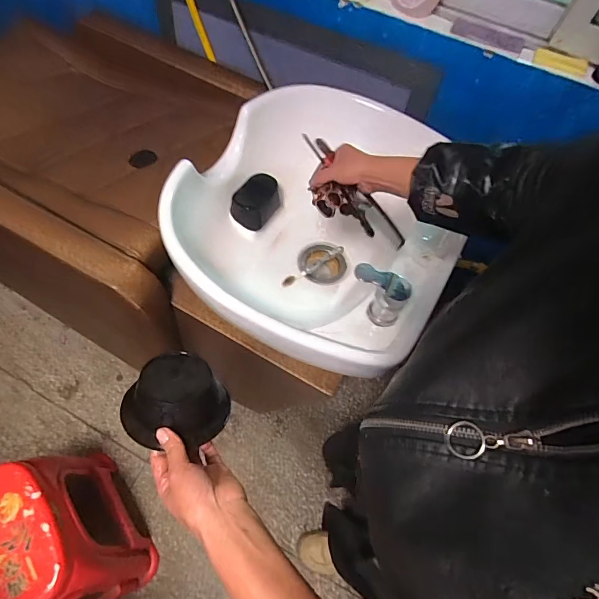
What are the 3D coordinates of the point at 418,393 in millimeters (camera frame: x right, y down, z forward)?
(79, 63, 279)

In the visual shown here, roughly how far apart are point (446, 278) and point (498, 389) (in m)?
0.50

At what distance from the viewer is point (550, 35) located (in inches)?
32.99

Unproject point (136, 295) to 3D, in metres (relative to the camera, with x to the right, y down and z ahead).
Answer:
(-0.304, -0.007, 0.734)

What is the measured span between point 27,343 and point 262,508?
94.6 cm

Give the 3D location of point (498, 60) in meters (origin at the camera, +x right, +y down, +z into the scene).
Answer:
(0.386, -0.469, 0.840)

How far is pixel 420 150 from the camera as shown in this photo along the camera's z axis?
946mm

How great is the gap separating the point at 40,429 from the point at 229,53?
3.944 ft

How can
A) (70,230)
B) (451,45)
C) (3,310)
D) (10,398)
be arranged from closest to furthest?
1. (70,230)
2. (451,45)
3. (10,398)
4. (3,310)

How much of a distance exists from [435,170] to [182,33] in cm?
92.3

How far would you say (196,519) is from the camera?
342mm

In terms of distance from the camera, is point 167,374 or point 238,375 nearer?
point 167,374

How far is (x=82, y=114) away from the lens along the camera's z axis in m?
0.95

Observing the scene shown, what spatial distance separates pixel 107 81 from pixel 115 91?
6.8 centimetres

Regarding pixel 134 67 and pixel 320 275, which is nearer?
pixel 320 275

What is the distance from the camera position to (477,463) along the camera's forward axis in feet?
0.79

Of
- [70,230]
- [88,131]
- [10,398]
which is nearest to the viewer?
[70,230]

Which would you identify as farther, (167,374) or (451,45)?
(451,45)

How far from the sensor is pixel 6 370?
1258 mm

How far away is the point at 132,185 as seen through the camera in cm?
85.9

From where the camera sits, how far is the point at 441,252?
0.73 metres

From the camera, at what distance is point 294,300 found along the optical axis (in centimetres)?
83.9

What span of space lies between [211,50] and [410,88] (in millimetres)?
537
